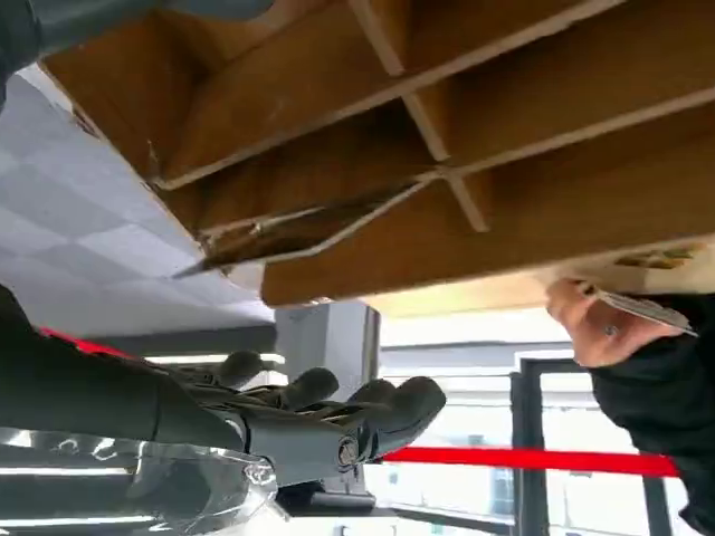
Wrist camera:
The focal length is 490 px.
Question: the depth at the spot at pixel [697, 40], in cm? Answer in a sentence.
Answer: The spot at pixel [697, 40] lies at roughly 11.1 cm from the camera.

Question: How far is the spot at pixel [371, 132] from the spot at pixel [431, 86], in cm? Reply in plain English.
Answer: Straight-line distance, the spot at pixel [371, 132] to the spot at pixel [431, 86]: 2.9 cm.

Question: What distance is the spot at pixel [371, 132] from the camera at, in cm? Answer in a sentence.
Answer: Seen from the camera, the spot at pixel [371, 132] lies at a depth of 15.6 cm.

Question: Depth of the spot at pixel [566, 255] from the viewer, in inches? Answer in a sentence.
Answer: The spot at pixel [566, 255] is at a depth of 5.2 in.

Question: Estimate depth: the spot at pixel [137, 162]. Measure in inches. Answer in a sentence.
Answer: Relative to the camera, the spot at pixel [137, 162] sits at a depth of 6.6 in.

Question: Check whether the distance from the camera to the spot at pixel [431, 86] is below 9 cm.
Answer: no

